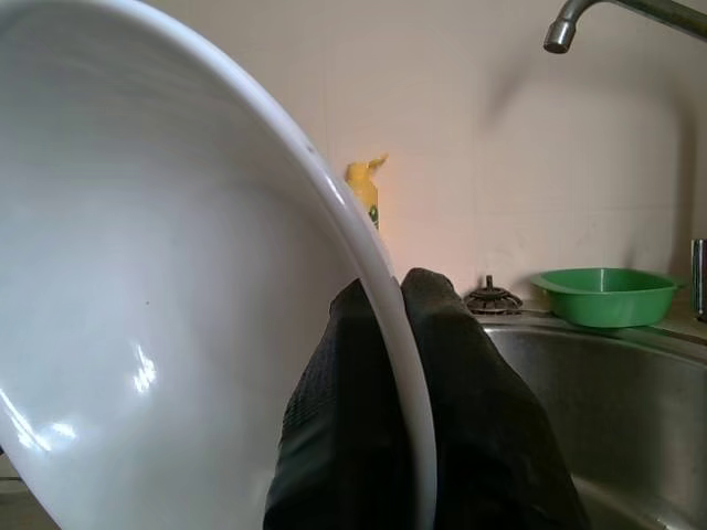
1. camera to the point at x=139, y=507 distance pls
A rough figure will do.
~14 cm
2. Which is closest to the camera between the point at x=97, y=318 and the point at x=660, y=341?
the point at x=97, y=318
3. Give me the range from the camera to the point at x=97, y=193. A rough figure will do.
~12 cm
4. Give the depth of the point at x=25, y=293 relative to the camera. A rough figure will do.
~13 cm
